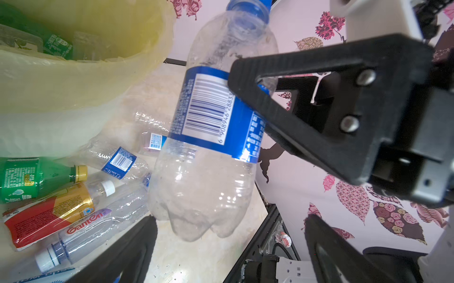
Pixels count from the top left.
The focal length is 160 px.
<question>Compared with the jaws, is the bin at <73, 80> on the left or the right?
1: left
2: right</question>
<answer>1</answer>
<question>If the hand keeps moving straight where it points, how far until the fingertips are level with the bin at <73, 80>?
1: 164 mm
2: 78 mm</question>
<answer>2</answer>
